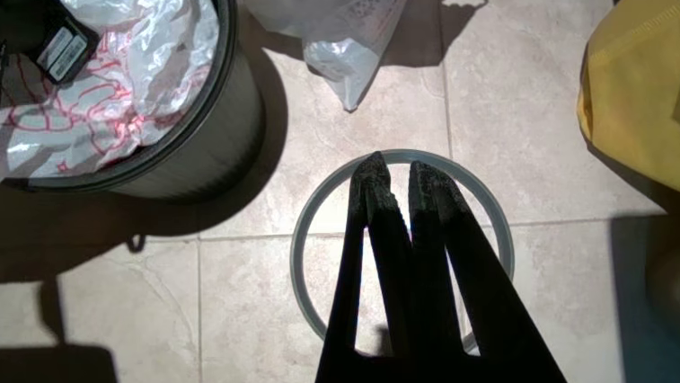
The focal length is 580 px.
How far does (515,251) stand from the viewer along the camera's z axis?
25.40 inches

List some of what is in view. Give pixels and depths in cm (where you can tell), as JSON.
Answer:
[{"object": "black bin", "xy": [224, 136]}, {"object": "new bag", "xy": [144, 27], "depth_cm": 38.9}]

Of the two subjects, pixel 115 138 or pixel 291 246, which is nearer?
pixel 115 138

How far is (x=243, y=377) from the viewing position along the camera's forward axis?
64.2cm

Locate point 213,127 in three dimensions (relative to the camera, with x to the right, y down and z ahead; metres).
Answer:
(-0.095, -0.048, 0.437)

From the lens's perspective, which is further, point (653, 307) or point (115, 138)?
point (653, 307)

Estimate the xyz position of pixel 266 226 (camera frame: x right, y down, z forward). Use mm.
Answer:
(-85, 40, 673)

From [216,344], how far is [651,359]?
0.476 m

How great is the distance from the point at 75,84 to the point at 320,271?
0.335 meters

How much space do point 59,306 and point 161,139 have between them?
0.378 m

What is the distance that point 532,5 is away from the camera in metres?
0.679

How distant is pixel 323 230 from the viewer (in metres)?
0.663

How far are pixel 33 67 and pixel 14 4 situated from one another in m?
0.055

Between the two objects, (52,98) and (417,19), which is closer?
(52,98)

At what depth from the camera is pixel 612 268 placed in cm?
63.1

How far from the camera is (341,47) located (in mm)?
636

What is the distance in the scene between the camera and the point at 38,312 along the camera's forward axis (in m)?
0.677

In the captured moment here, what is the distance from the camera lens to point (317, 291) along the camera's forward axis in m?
0.640
